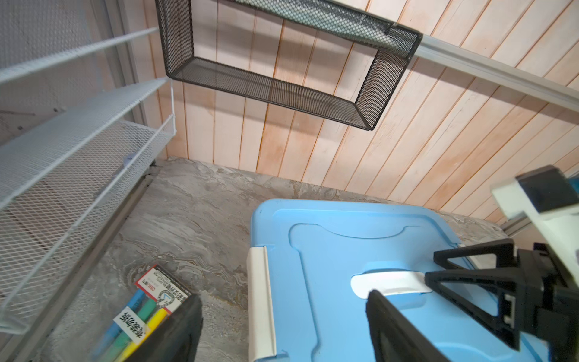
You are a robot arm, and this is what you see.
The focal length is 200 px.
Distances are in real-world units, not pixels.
(1) Based on this photo, what's the distance between the spot at pixel column 461, row 291 and the spot at pixel column 457, row 118?
Solution: 430 millimetres
(2) Which has more distance from the camera: the spot at pixel column 461, row 291 or the spot at pixel column 340, row 322?
Solution: the spot at pixel column 461, row 291
(3) How far are the spot at pixel column 361, row 280 and the spot at pixel column 106, row 65 from each other?
Solution: 527 millimetres
(4) Which of the spot at pixel column 361, row 280 and the spot at pixel column 148, row 328 is at the greater distance from the camera?
Solution: the spot at pixel column 148, row 328
(5) Give me the depth of the spot at pixel column 457, row 118.
Solution: 497 millimetres
(6) how far is the spot at pixel column 148, row 328 from the spot at pixel column 405, row 228 in real life
Solution: 401 millimetres
(7) between the spot at pixel column 405, row 228 and the spot at pixel column 106, row 65 which is further from camera
Solution: the spot at pixel column 106, row 65
